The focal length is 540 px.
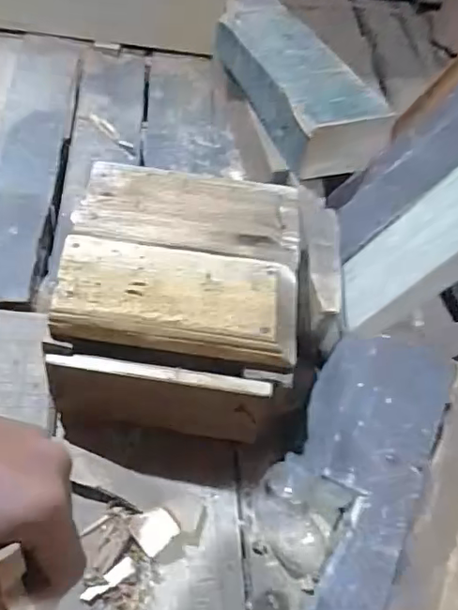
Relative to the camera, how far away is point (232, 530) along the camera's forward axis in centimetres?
49.9

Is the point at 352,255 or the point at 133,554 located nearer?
the point at 133,554

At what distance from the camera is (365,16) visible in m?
1.08

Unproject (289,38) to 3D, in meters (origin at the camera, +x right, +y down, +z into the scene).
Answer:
(0.076, -0.362, 0.789)

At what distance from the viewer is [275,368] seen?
48.8 cm

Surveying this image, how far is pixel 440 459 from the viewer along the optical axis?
51.0cm

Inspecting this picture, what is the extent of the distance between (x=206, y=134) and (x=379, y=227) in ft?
1.09

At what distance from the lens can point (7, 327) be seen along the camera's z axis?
0.58 meters

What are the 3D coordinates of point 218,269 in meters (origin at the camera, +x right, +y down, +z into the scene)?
(-0.013, -0.031, 0.512)

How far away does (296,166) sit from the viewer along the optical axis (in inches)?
27.34

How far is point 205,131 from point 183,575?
2.031 feet

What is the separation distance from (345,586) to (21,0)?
3.114 feet

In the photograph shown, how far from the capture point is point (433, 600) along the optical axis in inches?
15.84

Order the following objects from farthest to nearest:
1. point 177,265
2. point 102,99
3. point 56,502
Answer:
point 102,99 > point 177,265 > point 56,502

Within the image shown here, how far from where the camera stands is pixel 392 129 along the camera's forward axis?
67.8 centimetres

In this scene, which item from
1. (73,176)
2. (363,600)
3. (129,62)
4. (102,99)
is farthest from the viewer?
(129,62)

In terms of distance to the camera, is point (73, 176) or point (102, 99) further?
point (102, 99)

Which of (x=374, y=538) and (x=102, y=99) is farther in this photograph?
(x=102, y=99)

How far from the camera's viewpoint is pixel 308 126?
647 millimetres

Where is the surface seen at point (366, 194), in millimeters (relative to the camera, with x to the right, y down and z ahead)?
(153, -124, 663)

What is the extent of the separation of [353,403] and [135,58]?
2.290 ft

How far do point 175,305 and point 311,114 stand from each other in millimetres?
303

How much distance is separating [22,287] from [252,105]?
1.347 ft
